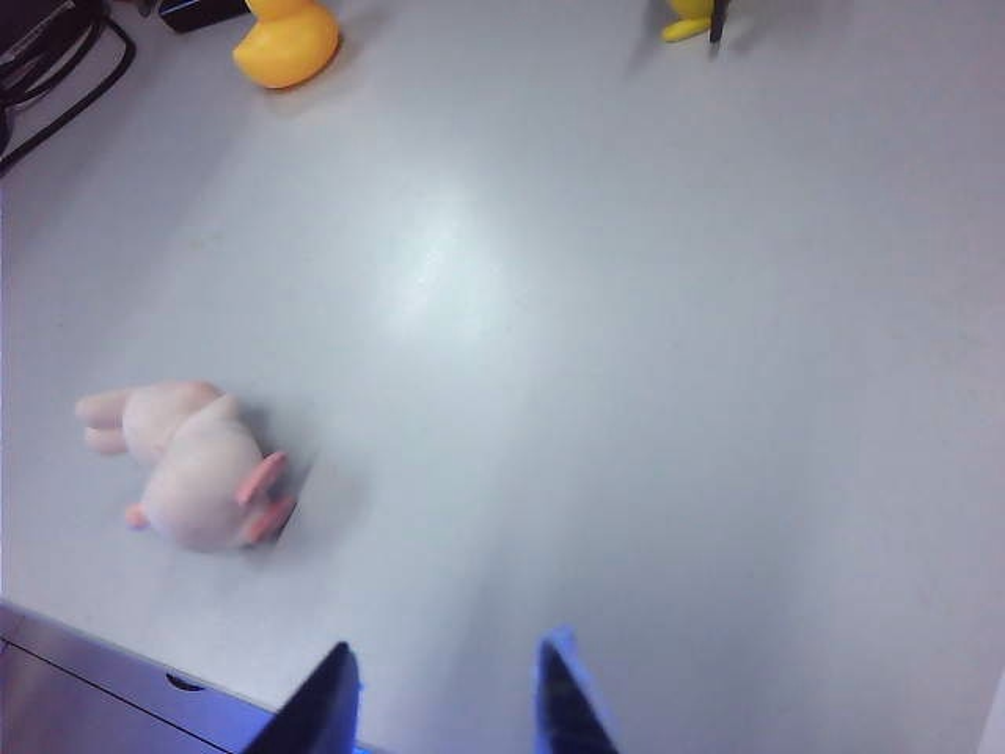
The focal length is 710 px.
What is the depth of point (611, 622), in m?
0.16
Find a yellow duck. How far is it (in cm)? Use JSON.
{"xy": [291, 43], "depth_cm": 31.7}
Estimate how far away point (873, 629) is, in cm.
14.2
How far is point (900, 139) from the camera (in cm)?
19.9
